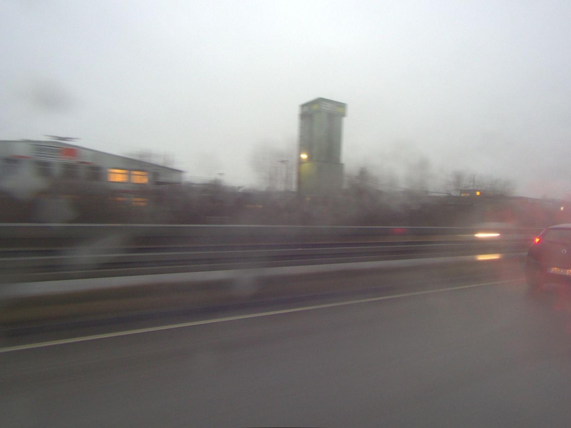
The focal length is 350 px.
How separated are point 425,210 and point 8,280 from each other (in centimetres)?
3225

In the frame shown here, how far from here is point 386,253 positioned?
7.96 m

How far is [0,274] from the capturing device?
4.46 meters

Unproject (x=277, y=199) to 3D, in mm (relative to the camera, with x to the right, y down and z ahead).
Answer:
(-591, -987, 25402)

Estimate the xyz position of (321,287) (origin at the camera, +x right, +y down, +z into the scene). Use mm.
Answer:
(678, 1327, 6625)

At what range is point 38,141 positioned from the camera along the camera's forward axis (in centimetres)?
4624

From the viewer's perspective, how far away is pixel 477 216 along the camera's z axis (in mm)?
35645

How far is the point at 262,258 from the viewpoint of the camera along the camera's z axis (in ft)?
21.0

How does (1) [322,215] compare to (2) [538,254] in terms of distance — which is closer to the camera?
(2) [538,254]

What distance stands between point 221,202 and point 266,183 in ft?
13.5

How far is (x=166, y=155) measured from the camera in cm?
2430

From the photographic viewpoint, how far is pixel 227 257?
604 cm

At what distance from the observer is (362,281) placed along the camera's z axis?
726 cm

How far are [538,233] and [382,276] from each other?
2.93m

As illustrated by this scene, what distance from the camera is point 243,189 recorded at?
29.0 m

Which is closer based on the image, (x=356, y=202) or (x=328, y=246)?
(x=328, y=246)

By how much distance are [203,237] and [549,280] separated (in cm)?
595

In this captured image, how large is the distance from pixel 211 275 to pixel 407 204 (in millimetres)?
28583

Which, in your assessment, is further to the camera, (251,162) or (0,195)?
(251,162)

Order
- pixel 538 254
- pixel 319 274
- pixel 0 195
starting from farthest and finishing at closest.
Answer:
pixel 0 195
pixel 319 274
pixel 538 254

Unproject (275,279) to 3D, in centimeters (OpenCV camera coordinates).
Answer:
(-19, 121, 679)

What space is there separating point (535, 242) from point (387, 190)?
24.1 m

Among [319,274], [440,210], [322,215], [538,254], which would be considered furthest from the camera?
[440,210]
